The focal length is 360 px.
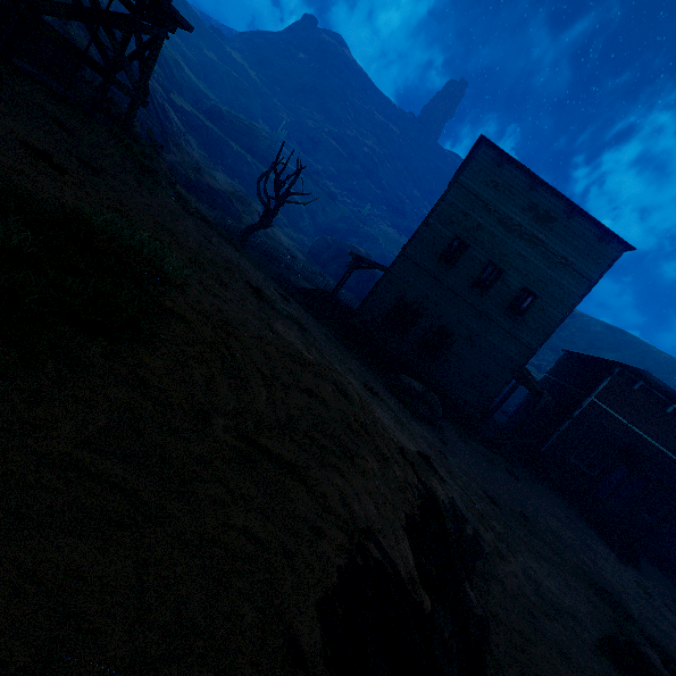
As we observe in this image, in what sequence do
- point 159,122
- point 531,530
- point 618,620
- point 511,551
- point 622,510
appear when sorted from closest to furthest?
point 511,551 → point 618,620 → point 531,530 → point 622,510 → point 159,122

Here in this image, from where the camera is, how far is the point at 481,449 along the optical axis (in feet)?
54.2

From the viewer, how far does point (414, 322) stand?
1788cm

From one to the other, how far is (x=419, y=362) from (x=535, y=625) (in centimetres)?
1187

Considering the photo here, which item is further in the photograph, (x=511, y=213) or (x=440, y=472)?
(x=511, y=213)

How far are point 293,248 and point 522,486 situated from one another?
109 feet

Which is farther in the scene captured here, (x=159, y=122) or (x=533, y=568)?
(x=159, y=122)

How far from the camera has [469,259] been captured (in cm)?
1696

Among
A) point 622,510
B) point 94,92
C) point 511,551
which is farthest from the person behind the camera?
point 622,510

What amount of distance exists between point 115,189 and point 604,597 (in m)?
16.0

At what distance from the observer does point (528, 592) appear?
776 cm

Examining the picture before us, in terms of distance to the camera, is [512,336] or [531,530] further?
[512,336]

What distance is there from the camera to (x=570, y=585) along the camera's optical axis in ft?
32.0

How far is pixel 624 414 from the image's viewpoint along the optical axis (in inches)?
717

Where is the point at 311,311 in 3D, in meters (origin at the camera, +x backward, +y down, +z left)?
(-18.96, -1.41, 1.36)

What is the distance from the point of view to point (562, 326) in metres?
65.7

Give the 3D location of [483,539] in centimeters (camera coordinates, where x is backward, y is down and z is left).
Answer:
(-779, 429, -312)

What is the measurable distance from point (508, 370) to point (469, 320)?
3.09 m

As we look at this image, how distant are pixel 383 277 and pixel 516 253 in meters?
6.21

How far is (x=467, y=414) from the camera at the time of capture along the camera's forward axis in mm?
18207

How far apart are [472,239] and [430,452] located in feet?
36.1

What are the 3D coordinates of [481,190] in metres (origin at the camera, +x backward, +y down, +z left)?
(-16.42, -6.79, -6.55)

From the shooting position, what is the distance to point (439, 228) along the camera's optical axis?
55.4 feet
